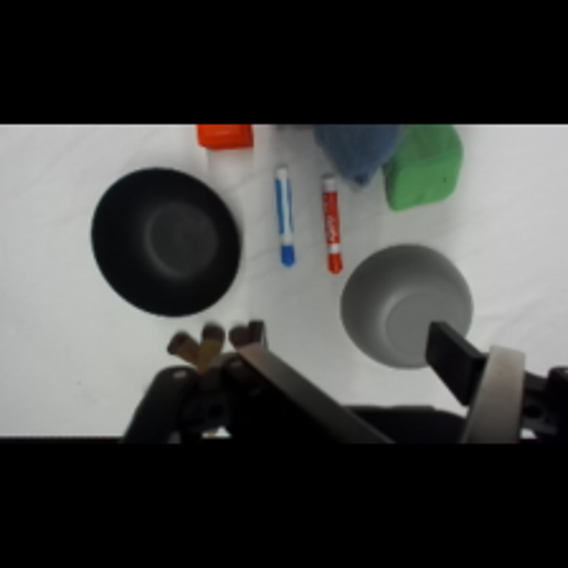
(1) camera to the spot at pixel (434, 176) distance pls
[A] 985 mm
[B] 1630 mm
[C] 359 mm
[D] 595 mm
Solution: C
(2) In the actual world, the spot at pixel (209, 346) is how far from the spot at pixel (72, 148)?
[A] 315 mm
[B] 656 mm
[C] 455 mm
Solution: A
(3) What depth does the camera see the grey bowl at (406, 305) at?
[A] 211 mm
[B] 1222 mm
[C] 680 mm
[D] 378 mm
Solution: D
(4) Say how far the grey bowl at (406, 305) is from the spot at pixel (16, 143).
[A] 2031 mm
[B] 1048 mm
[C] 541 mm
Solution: C
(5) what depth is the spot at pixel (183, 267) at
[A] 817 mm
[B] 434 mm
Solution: B
